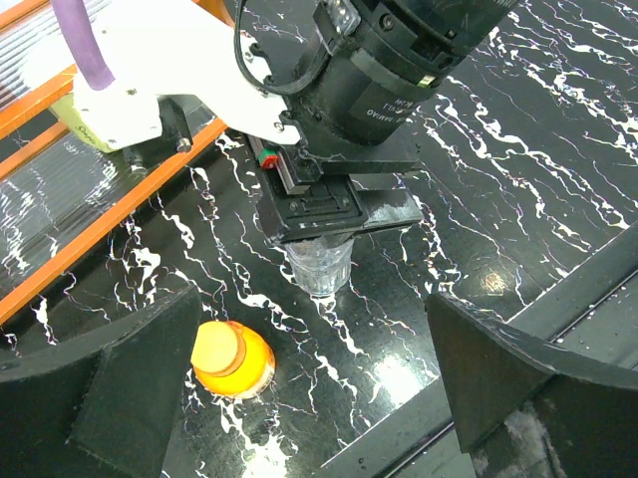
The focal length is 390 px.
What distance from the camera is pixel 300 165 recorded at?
162 millimetres

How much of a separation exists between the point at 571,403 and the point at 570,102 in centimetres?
60.4

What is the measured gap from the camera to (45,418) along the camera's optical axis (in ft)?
0.22

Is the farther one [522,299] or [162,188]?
[162,188]

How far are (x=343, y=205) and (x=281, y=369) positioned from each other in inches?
10.55

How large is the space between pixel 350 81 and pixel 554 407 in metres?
0.13

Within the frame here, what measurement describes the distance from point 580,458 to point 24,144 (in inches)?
26.58

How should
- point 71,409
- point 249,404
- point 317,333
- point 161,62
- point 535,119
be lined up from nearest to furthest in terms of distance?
point 71,409 < point 161,62 < point 249,404 < point 317,333 < point 535,119

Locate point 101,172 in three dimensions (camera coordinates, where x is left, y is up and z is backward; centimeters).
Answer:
(29.0, 9.2, -50.9)

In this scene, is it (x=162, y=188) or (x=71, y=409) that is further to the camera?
(x=162, y=188)

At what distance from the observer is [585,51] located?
0.58 metres

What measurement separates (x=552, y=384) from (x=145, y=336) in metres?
0.10

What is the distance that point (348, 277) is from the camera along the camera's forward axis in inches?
17.06

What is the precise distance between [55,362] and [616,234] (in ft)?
1.81

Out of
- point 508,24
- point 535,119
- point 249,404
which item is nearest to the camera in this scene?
point 249,404

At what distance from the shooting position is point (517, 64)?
0.57 metres

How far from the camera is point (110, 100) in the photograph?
0.428ft

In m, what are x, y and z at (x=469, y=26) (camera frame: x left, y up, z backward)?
(-0.052, 0.075, -0.133)

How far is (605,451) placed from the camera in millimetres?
63

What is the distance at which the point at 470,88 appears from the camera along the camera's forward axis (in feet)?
1.81

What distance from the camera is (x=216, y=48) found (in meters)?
0.15

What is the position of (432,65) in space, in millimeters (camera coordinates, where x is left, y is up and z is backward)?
(-42, 67, -146)
